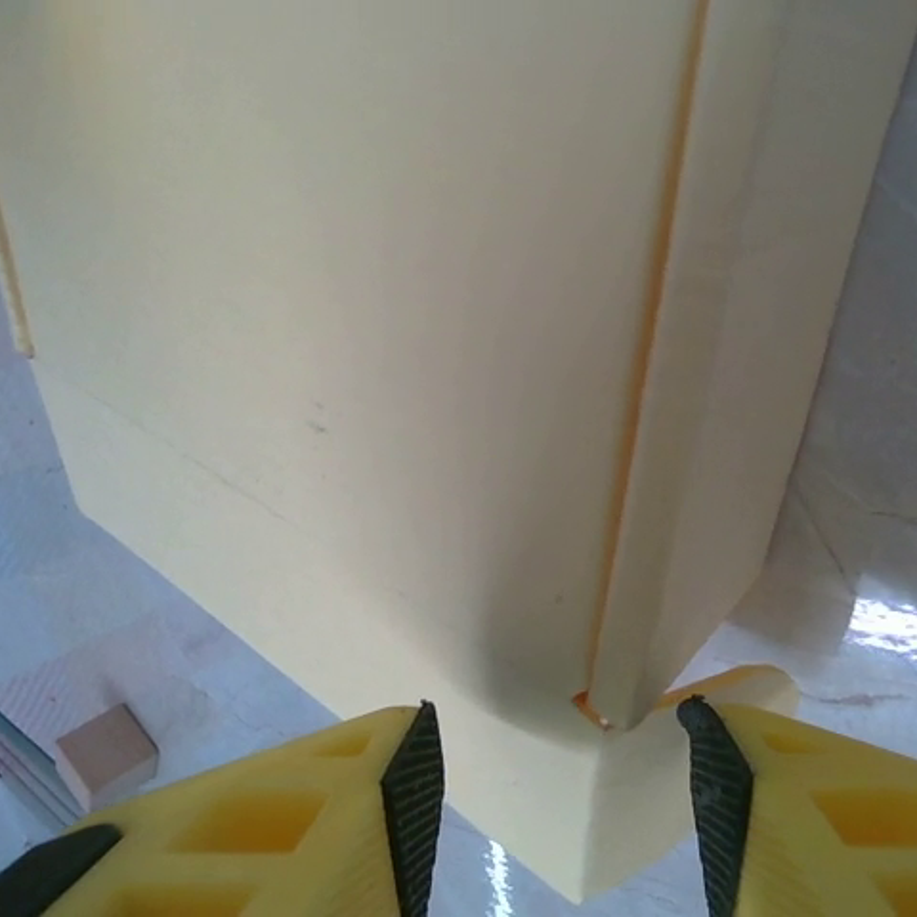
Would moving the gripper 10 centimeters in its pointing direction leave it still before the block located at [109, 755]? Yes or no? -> yes
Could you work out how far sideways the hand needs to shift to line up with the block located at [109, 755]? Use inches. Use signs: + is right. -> -7.8
